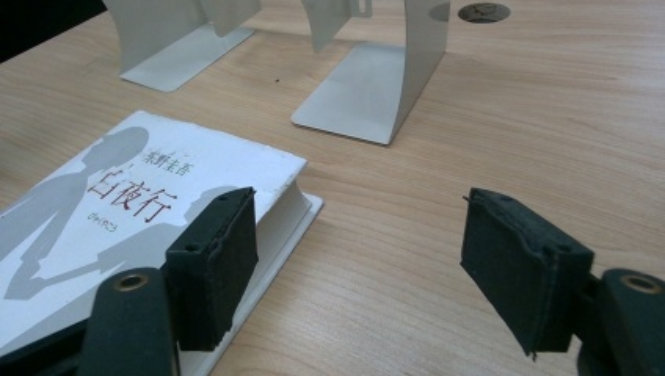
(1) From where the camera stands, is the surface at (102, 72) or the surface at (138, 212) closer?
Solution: It's the surface at (138, 212).
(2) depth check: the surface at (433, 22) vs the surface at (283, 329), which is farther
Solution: The surface at (433, 22) is the farther one.
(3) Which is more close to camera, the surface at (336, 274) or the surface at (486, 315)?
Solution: The surface at (486, 315), I think.
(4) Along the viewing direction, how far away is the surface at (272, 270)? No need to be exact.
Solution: The surface at (272, 270) sits about 18 centimetres away.
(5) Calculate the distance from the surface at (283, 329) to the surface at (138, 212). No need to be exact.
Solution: roughly 9 centimetres
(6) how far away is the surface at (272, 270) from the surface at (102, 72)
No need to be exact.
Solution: Somewhere around 35 centimetres.
